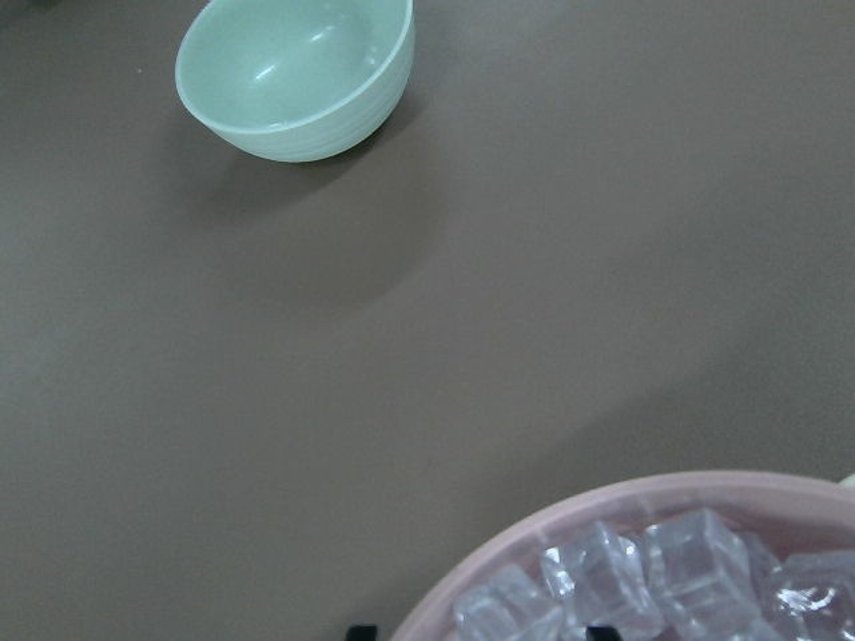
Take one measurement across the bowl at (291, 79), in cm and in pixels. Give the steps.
Actual size ≈ 12.5 cm
Opposite edges: (175, 80), (406, 80)
Apparent size = 406 - 175 = 231 px
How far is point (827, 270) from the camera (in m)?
0.265
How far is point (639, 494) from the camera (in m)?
0.168
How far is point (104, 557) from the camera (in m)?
0.288
